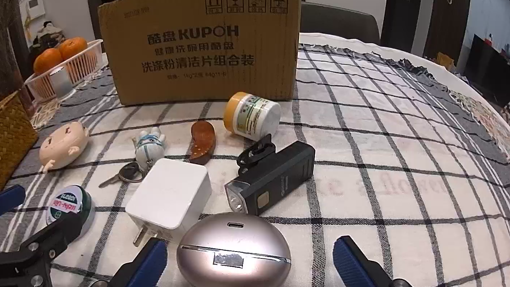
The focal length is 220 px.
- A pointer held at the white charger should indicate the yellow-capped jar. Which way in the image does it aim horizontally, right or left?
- Right
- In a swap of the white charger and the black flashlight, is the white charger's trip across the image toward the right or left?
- Right
